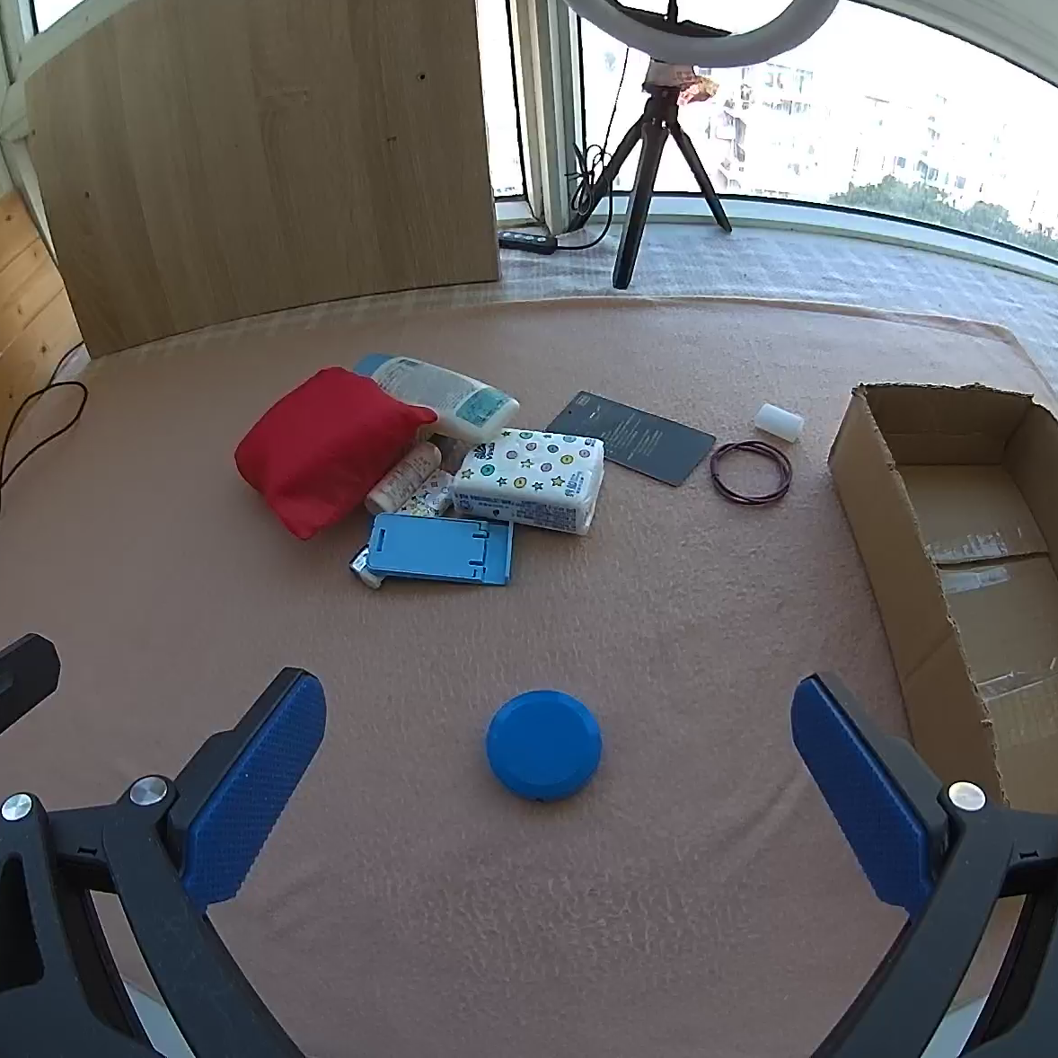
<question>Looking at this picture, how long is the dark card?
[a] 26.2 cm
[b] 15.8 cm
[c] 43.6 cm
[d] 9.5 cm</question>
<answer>d</answer>
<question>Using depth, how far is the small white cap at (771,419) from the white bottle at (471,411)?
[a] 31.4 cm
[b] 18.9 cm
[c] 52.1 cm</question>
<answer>b</answer>
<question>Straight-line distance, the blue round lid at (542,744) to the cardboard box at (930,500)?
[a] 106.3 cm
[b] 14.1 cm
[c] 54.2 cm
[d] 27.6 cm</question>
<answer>d</answer>
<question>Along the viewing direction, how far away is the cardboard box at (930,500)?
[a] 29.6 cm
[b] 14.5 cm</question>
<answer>a</answer>
